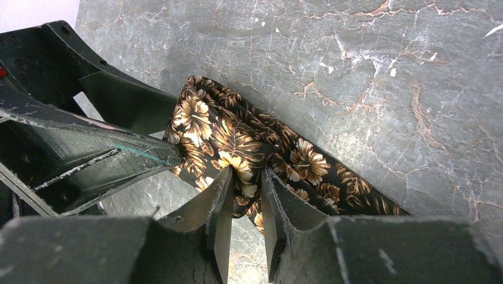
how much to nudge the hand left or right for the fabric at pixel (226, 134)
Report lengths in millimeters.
left 11

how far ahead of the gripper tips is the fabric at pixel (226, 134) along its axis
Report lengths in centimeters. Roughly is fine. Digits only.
1

